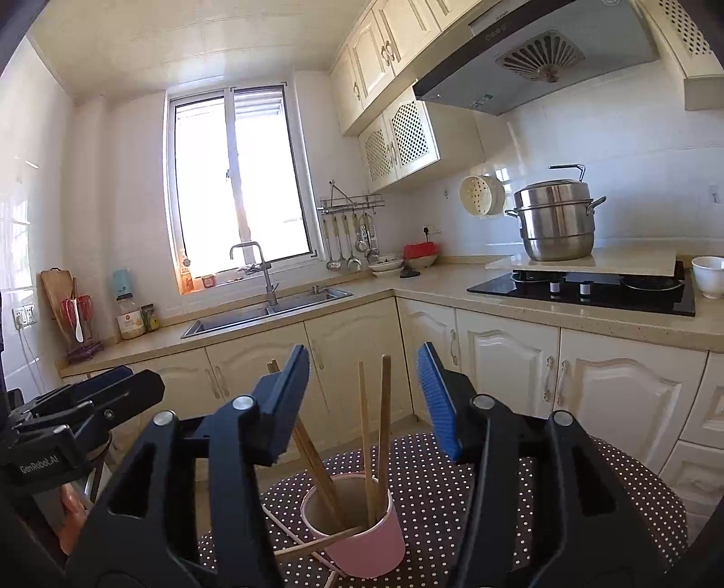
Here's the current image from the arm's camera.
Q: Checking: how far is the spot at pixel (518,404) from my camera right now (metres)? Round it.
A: It's about 0.70 m away.
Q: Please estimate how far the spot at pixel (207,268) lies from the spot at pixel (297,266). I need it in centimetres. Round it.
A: Best guess: 58 cm.
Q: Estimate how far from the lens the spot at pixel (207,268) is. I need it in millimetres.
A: About 1536 mm.
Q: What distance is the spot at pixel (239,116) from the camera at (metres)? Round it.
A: 1.57 m or so.
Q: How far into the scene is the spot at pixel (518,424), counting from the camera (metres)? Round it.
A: 0.06 m.
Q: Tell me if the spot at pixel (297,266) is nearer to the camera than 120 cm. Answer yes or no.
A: no
